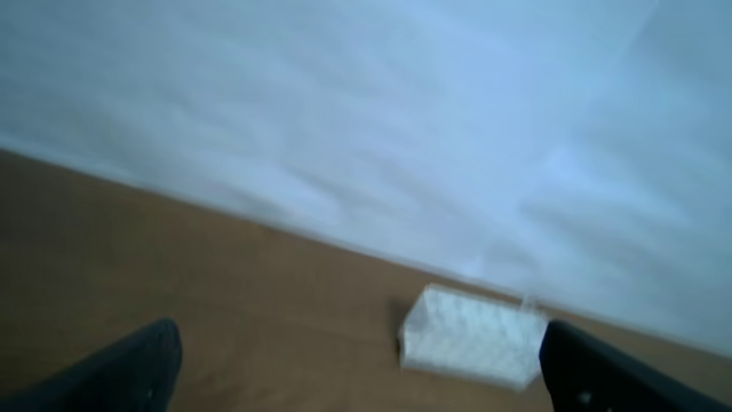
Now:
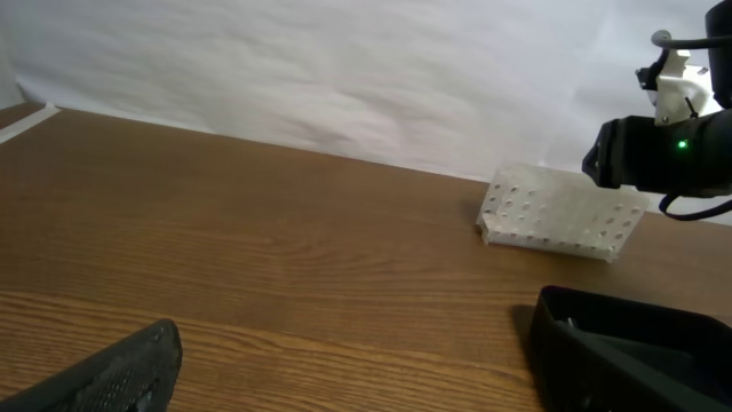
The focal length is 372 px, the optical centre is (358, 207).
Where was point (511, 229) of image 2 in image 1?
[429, 358]
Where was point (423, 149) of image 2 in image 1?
[361, 231]
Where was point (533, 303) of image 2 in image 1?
out of view
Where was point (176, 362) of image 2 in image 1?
on the gripper
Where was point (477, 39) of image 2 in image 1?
[427, 141]
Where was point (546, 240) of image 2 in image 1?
[460, 371]
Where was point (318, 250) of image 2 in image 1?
[218, 382]
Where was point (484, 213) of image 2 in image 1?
[405, 333]
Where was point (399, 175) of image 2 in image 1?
[332, 258]
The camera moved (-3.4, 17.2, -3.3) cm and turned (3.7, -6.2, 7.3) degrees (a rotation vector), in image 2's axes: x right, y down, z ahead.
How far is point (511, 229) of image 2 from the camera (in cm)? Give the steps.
In image 1: (429, 358)
Lens distortion: small
Corrected for the turn = (429, 358) rotated by (-3.7, 6.2, -7.3) degrees = (496, 378)
Shift in y = 378 - 229 = 149 px
Pixels from centre = 378 - 207 = 171 px
Depth = (focal length × move down - pixels from centre × move ahead) / shift = (372 × 17.2 - 171 × (-3.3)) / 149 = (6398.4 - (-564.3)) / 149 = 6962.7 / 149 = 46.7 cm
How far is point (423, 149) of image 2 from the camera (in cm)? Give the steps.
In image 1: (361, 231)
Lens distortion: small
Corrected for the turn = (361, 231) rotated by (-3.7, 6.2, -7.3) degrees = (406, 252)
Shift in y = 252 - 149 = 103 px
Pixels from centre = 252 - 207 = 45 px
Depth = (focal length × move down - pixels from centre × move ahead) / shift = (372 × 17.2 - 45 × (-3.3)) / 103 = (6398.4 - (-148.5)) / 103 = 6546.9 / 103 = 63.6 cm
